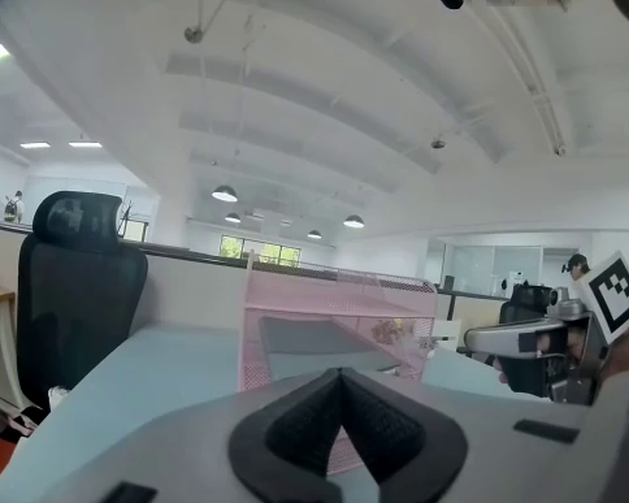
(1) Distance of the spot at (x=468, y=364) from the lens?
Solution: approximately 0.52 meters
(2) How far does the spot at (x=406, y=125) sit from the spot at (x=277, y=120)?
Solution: approximately 2.30 meters
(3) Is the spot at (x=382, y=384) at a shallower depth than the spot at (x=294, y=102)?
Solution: yes
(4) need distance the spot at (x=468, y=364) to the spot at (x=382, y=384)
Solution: approximately 0.78 meters
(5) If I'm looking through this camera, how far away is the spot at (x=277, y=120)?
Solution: approximately 3.37 meters
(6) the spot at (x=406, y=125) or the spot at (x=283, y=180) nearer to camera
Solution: the spot at (x=406, y=125)
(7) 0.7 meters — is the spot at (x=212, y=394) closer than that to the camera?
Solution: yes
